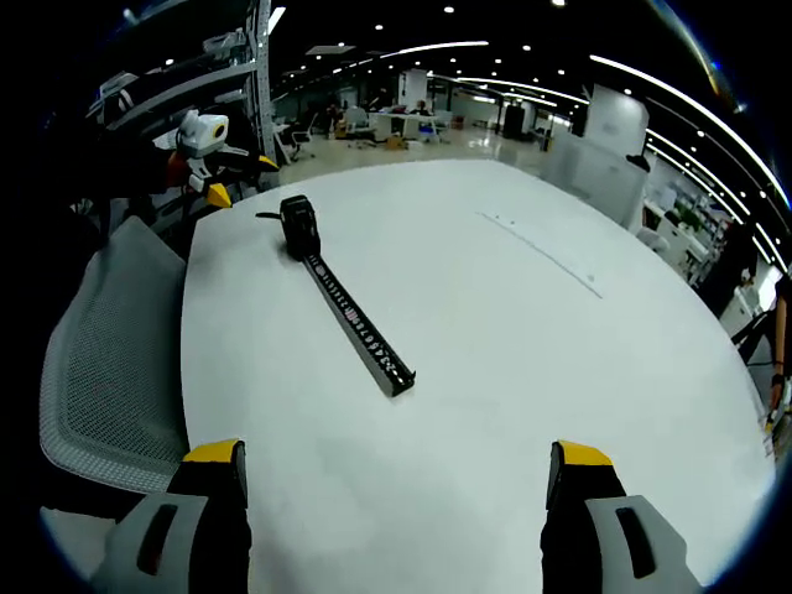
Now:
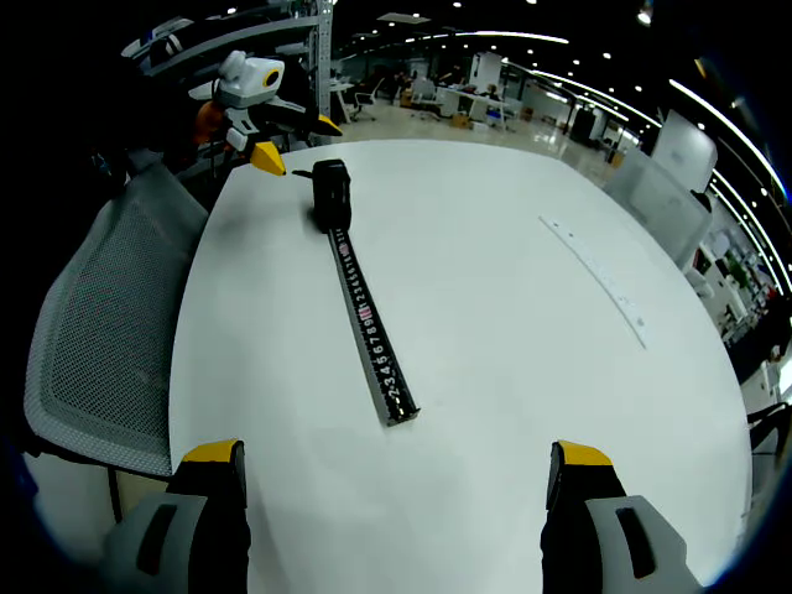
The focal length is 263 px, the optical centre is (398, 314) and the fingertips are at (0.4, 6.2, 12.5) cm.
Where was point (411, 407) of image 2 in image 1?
[408, 374]
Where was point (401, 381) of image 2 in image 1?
[394, 357]
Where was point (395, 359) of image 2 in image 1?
[385, 342]
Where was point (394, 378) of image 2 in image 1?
[388, 356]
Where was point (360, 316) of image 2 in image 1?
[348, 317]
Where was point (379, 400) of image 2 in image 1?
[379, 376]
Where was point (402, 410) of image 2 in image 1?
[401, 378]
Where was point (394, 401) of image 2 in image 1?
[392, 374]
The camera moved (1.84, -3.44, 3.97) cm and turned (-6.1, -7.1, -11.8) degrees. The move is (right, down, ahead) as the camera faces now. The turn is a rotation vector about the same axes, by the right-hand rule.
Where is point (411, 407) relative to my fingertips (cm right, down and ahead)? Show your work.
In image 1: (408, 374)
Lens distortion: small
Without the rotation = (408, 374) rotated by (6.1, 7.1, 11.8) degrees = (431, 350)
Parallax in y = 350 - 407 = -57 px
Pixels from centre = 350 - 314 = 36 px
Depth = (focal length * move down - pixels from centre * move ahead) / parallax = (263 * (-3.44) - 36 * 3.97) / (-57) = (-904.72 - 142.92) / (-57) = -1047.64 / (-57) = 18.4 cm
Right of the camera: about 0.9 cm
Down from the camera: about 6.8 cm
From the fingertips = (right, down, depth) - fingertips = (0.9, 6.8, 18.4) - (0.4, 6.2, 12.5) = (0.5, 0.6, 5.9) cm
Between the fingers? no
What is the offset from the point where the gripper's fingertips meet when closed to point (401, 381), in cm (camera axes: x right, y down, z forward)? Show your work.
In image 1: (394, 357)
Lens distortion: small
Without the rotation = (394, 357) rotated by (6.1, 7.1, 11.8) degrees = (421, 331)
Parallax in y = 331 - 381 = -50 px
Pixels from centre = 331 - 314 = 17 px
Depth = (focal length * move down - pixels from centre * move ahead) / parallax = (263 * (-3.44) - 17 * 3.97) / (-50) = (-904.72 - 67.49) / (-50) = -972.21 / (-50) = 19.4 cm
Right of the camera: about 0.2 cm
Down from the camera: about 5.1 cm
From the fingertips = (right, down, depth) - fingertips = (0.2, 5.1, 19.4) - (0.4, 6.2, 12.5) = (-0.2, -1.1, 6.9) cm
Between the fingers? no
